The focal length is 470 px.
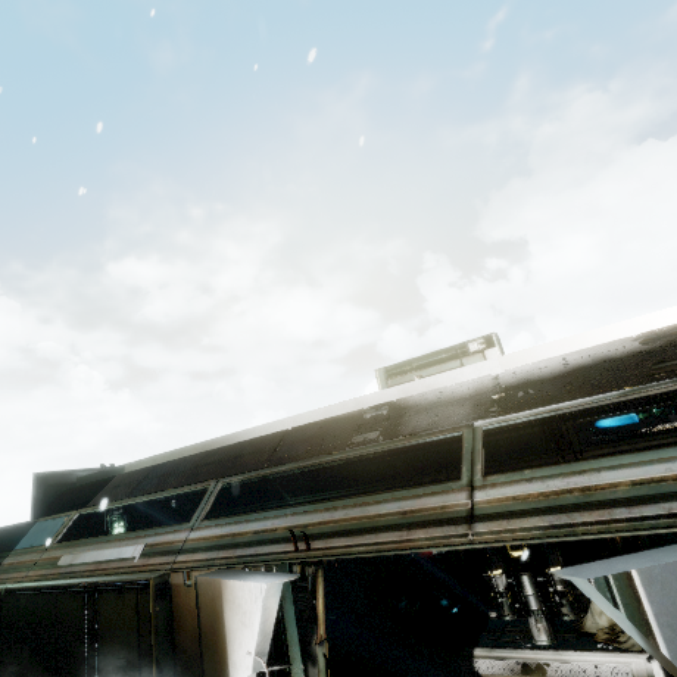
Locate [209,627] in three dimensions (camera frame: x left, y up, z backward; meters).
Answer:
(1.21, -2.64, -4.46)

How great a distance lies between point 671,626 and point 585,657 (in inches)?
313

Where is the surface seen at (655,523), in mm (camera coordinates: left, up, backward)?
(-1999, -1167, -3317)

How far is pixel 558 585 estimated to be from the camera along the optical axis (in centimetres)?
942

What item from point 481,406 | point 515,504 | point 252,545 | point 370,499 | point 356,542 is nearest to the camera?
point 515,504

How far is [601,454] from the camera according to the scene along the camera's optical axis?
9.61m

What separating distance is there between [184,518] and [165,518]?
69 cm

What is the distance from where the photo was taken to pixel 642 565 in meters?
2.52

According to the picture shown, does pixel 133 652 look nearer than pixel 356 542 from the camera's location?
No

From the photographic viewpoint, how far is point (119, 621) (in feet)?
18.0

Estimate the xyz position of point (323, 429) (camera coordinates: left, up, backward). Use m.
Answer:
(0.28, -1.41, -7.54)

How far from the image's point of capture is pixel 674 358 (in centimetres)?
510

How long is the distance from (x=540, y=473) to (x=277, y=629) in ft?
8.91

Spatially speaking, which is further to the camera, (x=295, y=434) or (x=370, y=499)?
(x=295, y=434)

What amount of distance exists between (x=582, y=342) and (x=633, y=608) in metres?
4.33

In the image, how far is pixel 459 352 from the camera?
32.1 ft

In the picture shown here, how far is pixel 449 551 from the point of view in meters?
12.0

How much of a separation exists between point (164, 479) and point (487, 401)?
20.4ft

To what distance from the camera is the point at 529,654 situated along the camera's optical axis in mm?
9229

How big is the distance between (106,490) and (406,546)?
26.9 ft

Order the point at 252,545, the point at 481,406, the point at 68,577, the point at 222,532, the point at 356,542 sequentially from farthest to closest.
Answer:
the point at 68,577, the point at 481,406, the point at 222,532, the point at 252,545, the point at 356,542

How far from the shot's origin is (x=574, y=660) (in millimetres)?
8835
